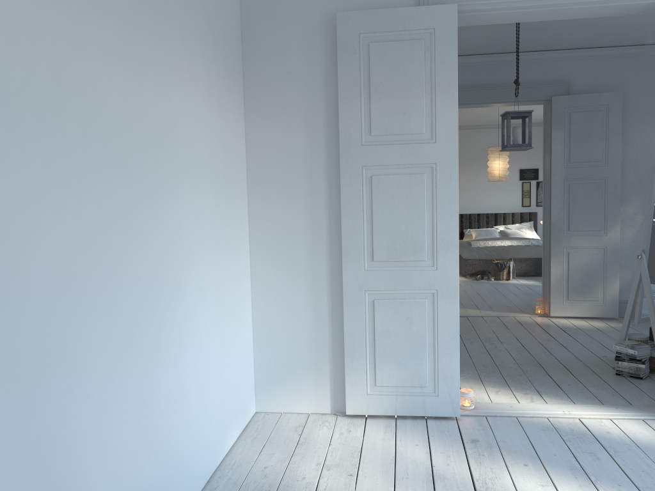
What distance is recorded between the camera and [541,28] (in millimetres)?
5115

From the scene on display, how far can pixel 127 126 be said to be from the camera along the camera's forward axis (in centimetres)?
191

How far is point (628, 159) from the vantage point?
595 centimetres

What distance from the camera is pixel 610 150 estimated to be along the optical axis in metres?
5.82

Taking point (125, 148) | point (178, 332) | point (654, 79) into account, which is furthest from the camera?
point (654, 79)

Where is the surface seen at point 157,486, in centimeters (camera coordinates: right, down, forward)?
(-63, 86, 211)

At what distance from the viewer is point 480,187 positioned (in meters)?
11.6

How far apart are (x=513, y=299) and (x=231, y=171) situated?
527 cm

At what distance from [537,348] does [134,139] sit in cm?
402

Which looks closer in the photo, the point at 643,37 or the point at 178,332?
the point at 178,332

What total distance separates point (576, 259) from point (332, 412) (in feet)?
12.3

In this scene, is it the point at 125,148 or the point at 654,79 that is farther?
the point at 654,79

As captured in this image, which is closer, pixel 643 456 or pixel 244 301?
pixel 643 456

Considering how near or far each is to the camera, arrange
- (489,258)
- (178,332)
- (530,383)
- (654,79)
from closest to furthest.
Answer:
(178,332), (530,383), (654,79), (489,258)

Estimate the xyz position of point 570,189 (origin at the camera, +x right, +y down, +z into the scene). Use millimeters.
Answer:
(2556, -697, 5957)

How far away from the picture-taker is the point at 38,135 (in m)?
1.44

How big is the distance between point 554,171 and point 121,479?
17.7 ft

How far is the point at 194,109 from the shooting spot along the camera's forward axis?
2551 millimetres

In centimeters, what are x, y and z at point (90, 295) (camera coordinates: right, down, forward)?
(-70, 12, 167)

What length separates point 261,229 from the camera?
3420 millimetres

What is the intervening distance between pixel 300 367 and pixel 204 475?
1009 millimetres

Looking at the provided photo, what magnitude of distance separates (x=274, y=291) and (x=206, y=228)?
88 centimetres

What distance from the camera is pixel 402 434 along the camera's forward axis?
10.2 ft
